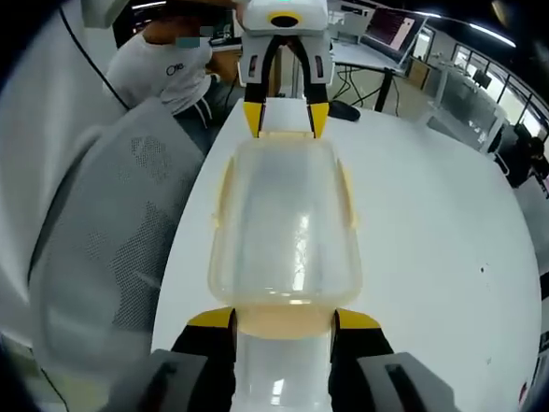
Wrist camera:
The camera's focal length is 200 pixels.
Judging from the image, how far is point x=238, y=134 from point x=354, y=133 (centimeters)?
27.2 centimeters
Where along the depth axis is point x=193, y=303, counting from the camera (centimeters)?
Looks like 22.1 centimeters.
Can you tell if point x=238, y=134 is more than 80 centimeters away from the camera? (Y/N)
N
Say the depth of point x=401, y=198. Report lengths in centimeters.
31.4 centimeters from the camera.
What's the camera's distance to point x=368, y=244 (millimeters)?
Its depth is about 267 millimeters.
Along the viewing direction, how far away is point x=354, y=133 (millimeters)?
Approximately 423 millimeters.
